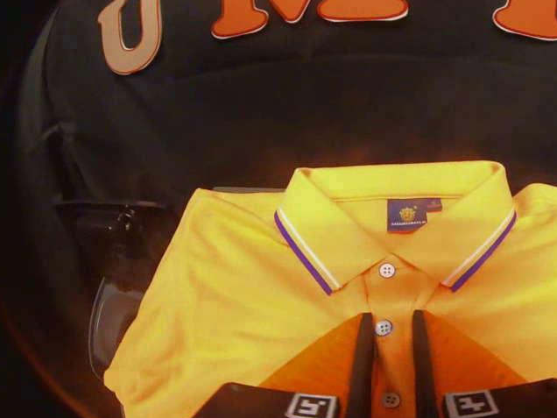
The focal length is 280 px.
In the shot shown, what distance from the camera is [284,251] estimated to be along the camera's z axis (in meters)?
0.202

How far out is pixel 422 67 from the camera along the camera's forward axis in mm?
419

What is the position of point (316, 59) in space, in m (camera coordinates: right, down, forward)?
(0.046, -0.335, 0.484)

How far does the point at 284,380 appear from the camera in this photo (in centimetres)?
8.5

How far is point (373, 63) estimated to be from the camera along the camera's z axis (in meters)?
0.452

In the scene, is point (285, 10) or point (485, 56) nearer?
point (485, 56)

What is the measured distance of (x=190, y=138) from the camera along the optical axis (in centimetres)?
74.2

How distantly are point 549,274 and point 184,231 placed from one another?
28.2 centimetres

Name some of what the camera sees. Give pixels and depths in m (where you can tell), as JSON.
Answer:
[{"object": "folded yellow polo shirt", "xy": [219, 310], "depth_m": 0.180}, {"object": "dark blue label", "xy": [411, 215]}, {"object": "small square marker", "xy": [310, 406]}]

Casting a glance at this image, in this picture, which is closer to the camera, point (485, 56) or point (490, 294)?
point (490, 294)

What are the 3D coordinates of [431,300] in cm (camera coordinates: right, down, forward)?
(7.8, 5.9, 13.0)

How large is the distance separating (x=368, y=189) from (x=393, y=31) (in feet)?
1.389

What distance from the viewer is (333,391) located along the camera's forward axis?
2.95 inches

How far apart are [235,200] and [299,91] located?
400 mm

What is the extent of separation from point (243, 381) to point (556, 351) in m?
0.176

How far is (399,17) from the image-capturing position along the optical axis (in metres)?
0.362

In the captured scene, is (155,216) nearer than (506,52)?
No

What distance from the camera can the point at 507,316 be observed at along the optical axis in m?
0.100
